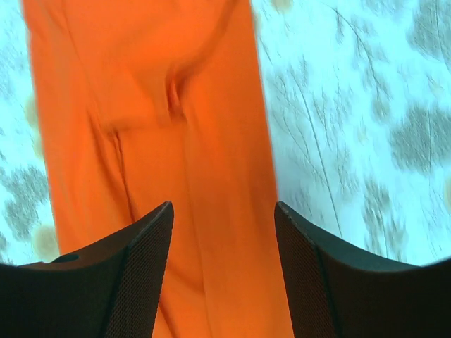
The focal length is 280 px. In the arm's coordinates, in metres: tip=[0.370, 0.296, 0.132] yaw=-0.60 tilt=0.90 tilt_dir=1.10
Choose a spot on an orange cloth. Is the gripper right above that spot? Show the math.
Orange cloth: at (151, 108)
Where the gripper would land: (243, 194)
Offset right in the picture ~ -0.092 m
Offset up in the picture ~ 0.083 m
Picture right, in the arm's axes = (cos(yaw), sin(yaw)) = (cos(-0.60), sin(-0.60)) = (0.825, -0.565)
Picture up, in the arm's axes = (-sin(yaw), cos(yaw)) = (0.565, 0.825)
Move = offset right * picture right + offset up * picture up = -0.092 * (0.825, -0.565) + 0.083 * (0.565, 0.825) = (-0.029, 0.120) m
Goal = tip + move = (0.370, 0.296) + (-0.029, 0.120) = (0.341, 0.416) m
Length of the move = sqrt((-0.029)**2 + 0.120**2) = 0.123 m
Lined up (within 0.02 m)? 0.123 >= 0.02, so no
